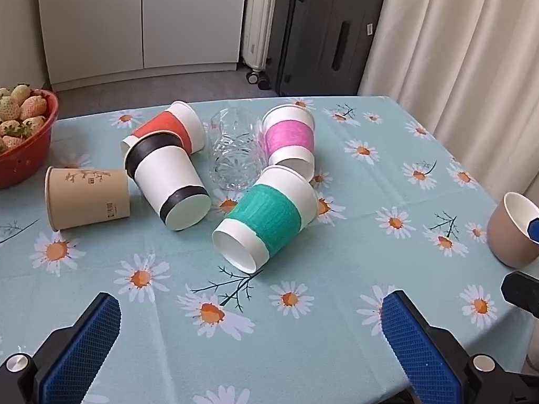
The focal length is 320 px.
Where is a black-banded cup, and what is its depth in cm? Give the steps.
Pixel: (171, 183)
Opposite edges: (143, 193), (194, 168)
Apparent span = sqrt((194 - 143)^2 + (193 - 168)^2) = 57 px
Real span: about 6.0 cm
Distance = focal length * real span / apparent span = 320 * 6.0 / 57 = 33.7 cm
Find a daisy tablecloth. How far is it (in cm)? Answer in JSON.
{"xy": [357, 274], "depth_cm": 32.7}
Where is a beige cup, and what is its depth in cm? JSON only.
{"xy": [515, 230], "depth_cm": 31.1}
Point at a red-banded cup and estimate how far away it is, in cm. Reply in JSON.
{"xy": [174, 125], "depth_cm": 37.2}
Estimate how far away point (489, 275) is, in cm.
33.8
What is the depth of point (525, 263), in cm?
32.2
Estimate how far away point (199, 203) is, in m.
0.325
